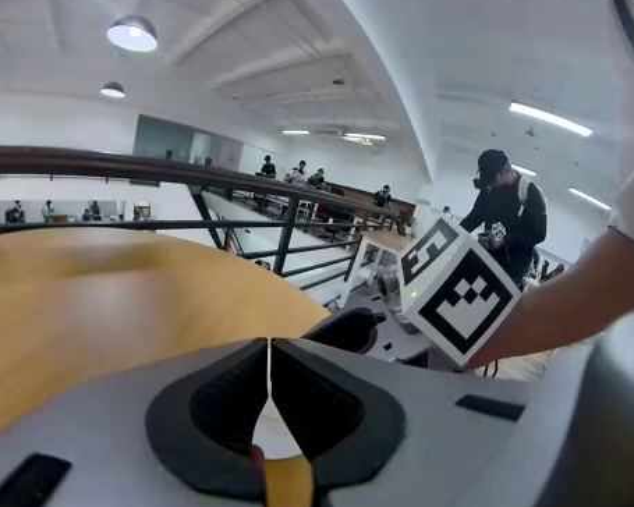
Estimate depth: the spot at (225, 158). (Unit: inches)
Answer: Looks like 212.5 inches.
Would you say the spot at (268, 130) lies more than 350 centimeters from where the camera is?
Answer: Yes
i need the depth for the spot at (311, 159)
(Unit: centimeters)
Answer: It's roughly 605.8 centimeters from the lens.
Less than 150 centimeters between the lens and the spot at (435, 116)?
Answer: No
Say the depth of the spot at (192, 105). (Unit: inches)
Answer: It's roughly 166.0 inches from the lens.
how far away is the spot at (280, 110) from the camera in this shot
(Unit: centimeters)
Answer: The spot at (280, 110) sits about 528.9 centimeters away.
